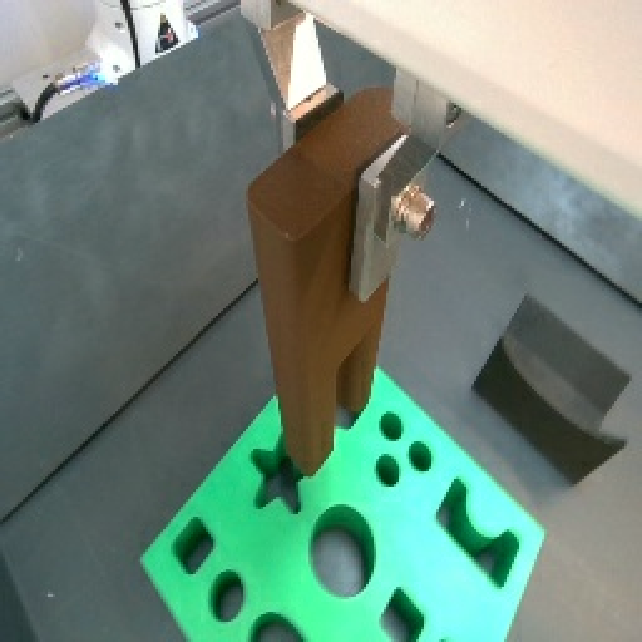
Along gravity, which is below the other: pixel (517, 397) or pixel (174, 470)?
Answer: Pixel (174, 470)
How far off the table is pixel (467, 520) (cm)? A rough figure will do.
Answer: About 4 cm
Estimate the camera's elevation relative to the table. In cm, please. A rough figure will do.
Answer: About 38 cm
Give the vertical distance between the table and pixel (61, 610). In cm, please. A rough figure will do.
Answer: About 0 cm
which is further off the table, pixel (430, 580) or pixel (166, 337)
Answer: Pixel (430, 580)
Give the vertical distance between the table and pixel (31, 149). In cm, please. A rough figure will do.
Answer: About 15 cm
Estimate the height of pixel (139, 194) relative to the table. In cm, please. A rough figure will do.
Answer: About 10 cm
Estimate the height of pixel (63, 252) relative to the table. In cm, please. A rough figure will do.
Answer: About 10 cm
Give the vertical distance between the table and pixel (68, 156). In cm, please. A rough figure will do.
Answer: About 14 cm
